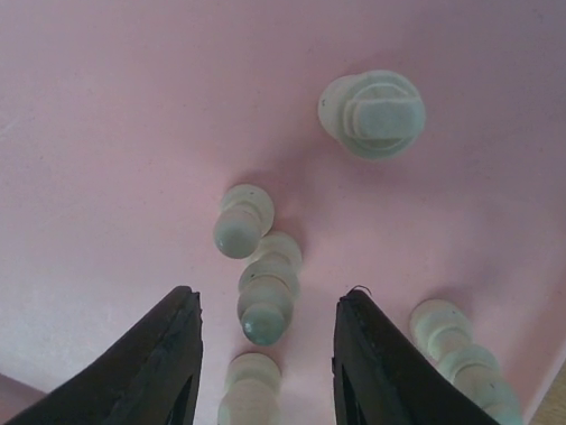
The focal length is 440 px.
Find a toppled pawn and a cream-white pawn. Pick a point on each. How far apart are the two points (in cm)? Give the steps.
Toppled pawn: pixel (246, 220), depth ~ 10.6 cm
Cream-white pawn: pixel (252, 382), depth ~ 12.3 cm
Gap in the image plane ~ 4.8 cm
Depth gap = 12.3 - 10.6 = 1.7 cm
Straight-line distance = sqrt(gap in the image plane**2 + depth gap**2) = sqrt(4.8**2 + 1.7**2) = 5.1 cm
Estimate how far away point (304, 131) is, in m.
0.125
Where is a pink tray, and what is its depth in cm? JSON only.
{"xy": [128, 51], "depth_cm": 12.5}
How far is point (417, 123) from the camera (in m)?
0.071
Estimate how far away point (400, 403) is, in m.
0.053
